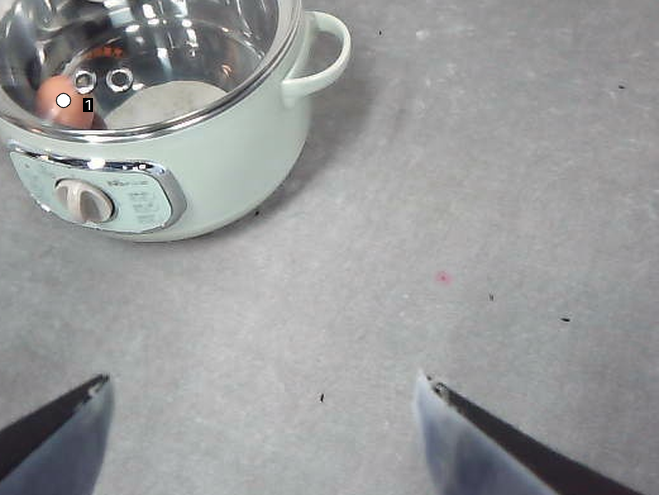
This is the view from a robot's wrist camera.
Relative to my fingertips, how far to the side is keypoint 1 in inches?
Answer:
6.1 to the left
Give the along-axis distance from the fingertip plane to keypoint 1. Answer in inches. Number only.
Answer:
13.0
